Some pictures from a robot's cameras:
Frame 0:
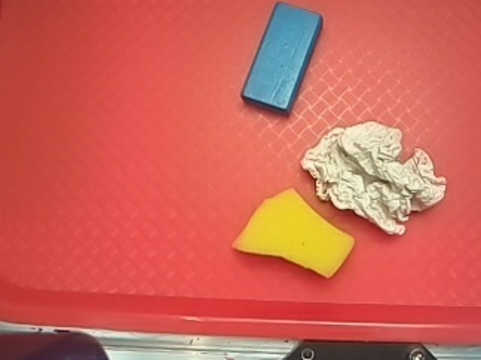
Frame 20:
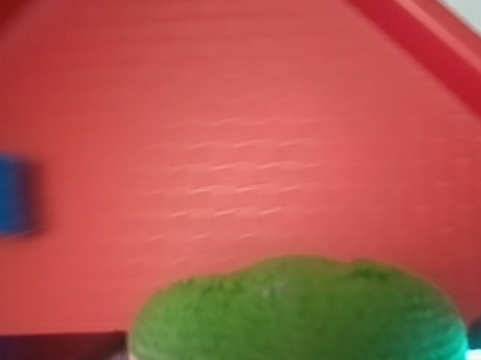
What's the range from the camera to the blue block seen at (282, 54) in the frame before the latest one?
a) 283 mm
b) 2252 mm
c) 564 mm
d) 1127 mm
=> a
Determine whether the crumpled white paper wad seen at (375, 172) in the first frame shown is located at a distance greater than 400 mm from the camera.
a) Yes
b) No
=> b
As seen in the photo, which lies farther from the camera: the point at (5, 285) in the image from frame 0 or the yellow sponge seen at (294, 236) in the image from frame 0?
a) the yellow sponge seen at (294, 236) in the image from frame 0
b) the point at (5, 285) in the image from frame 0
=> b
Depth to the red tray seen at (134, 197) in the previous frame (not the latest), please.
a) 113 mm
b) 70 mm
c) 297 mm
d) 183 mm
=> c
